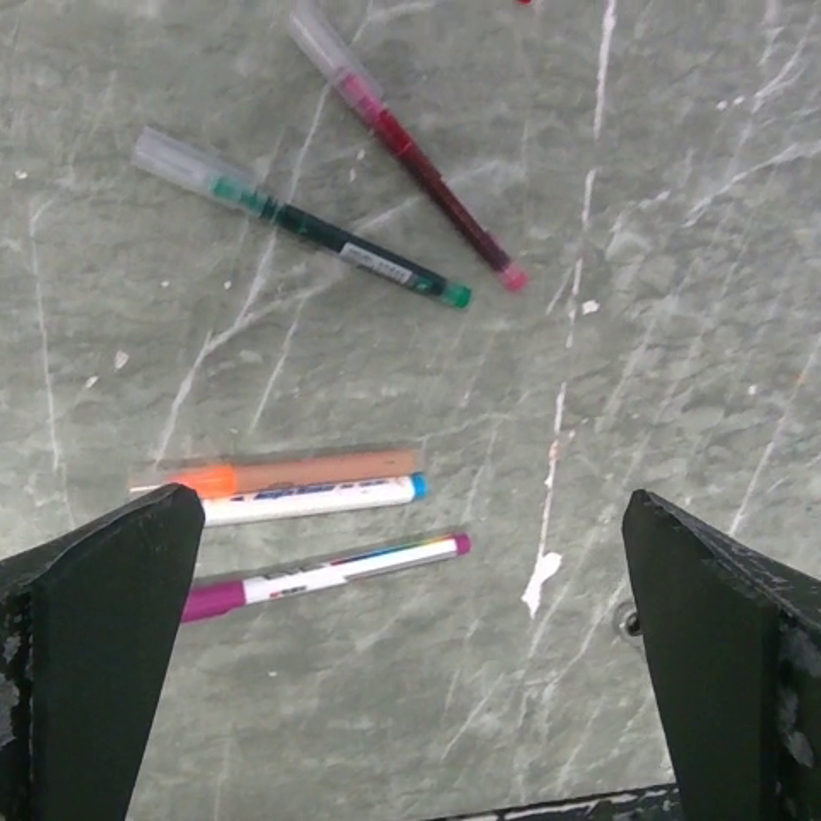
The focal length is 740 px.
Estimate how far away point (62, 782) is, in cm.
9.6
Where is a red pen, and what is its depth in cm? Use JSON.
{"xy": [312, 33], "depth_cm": 28.3}
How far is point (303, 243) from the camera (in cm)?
29.6
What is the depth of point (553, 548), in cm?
36.0
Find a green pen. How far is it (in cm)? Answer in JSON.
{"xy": [166, 158], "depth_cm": 26.6}
